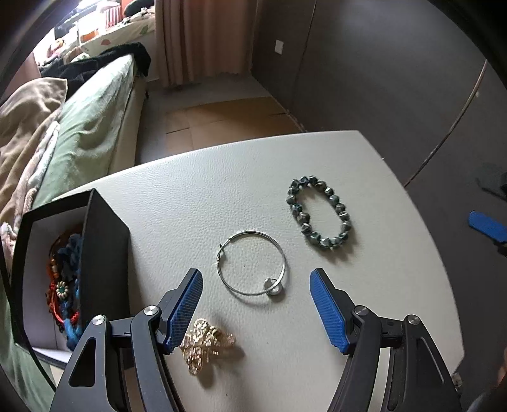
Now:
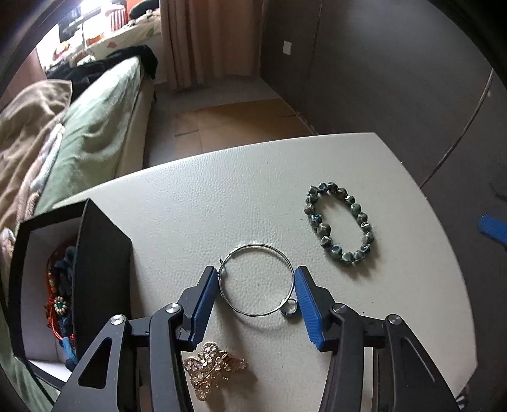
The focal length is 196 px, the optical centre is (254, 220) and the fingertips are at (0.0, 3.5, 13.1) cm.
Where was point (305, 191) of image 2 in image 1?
[288, 184]
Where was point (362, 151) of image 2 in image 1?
[345, 147]
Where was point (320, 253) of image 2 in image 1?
[300, 239]
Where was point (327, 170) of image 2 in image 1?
[311, 165]
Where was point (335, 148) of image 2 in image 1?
[320, 145]
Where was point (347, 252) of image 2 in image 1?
[325, 238]
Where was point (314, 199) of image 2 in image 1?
[295, 191]
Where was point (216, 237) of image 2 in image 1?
[206, 224]
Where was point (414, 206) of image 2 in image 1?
[393, 199]
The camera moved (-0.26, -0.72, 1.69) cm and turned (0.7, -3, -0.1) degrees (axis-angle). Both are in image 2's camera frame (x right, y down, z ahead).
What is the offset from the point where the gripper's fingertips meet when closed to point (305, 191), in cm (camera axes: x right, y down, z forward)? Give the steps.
In image 1: (288, 184)
Lens distortion: small
Corrected for the turn = (288, 184) rotated by (-0.7, 3, 0.1) degrees = (299, 186)
Shift in x = 299 - 305 = -6 px, too small to triangulate
Depth ≈ 16.1 cm
Right of the camera ≈ 4.3 cm
Down from the camera ≈ -2.5 cm
From the fingertips = (right, down, depth) - fingertips = (4.3, -2.5, 16.1) - (0.0, 3.5, 13.1) = (4.3, -6.0, 3.0) cm
Between the fingers? no
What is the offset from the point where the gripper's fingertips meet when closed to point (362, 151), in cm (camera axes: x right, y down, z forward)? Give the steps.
In image 1: (345, 147)
Lens distortion: too large to triangulate
Depth ≈ 19.1 cm
Right of the camera ≈ 12.5 cm
Down from the camera ≈ -8.0 cm
From the fingertips = (right, down, depth) - fingertips = (12.5, -8.0, 19.1) - (0.0, 3.5, 13.1) = (12.5, -11.5, 6.0) cm
Between the fingers? no
